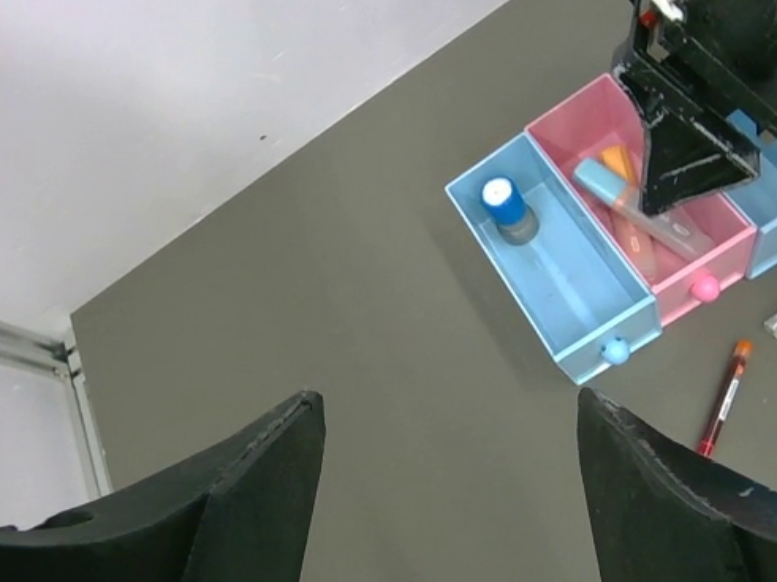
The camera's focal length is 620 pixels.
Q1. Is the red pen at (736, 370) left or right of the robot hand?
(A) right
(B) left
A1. (A)

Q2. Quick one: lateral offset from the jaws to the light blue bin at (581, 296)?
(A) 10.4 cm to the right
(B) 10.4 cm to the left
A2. (A)

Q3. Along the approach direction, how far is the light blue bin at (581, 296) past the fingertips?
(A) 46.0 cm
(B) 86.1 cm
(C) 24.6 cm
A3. (C)

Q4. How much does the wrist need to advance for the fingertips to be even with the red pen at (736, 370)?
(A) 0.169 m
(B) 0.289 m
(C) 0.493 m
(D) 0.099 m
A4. (A)

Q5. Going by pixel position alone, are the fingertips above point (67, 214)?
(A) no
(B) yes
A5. (A)

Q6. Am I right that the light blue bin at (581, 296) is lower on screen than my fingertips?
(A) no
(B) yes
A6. (A)

